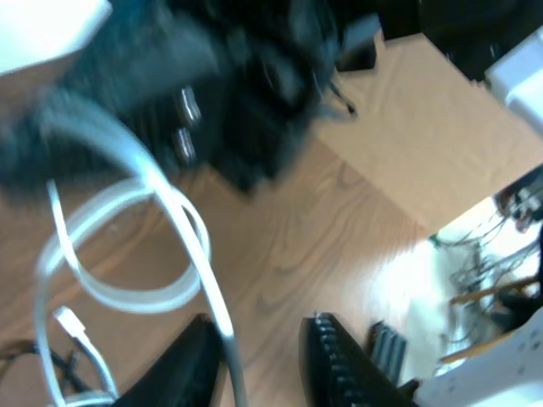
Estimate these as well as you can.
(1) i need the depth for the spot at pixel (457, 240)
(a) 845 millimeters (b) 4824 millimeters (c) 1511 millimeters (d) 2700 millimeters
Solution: (d) 2700 millimeters
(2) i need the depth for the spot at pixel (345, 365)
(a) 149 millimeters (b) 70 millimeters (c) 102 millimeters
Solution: (b) 70 millimeters
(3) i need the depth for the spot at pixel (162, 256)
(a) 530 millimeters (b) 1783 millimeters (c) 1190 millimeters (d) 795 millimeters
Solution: (a) 530 millimeters
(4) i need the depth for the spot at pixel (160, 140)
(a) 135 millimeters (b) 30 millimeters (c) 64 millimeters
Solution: (a) 135 millimeters
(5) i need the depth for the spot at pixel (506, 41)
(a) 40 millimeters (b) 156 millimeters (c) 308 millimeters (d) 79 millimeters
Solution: (b) 156 millimeters
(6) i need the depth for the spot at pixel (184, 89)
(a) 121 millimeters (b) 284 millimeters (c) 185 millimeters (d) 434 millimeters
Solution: (a) 121 millimeters
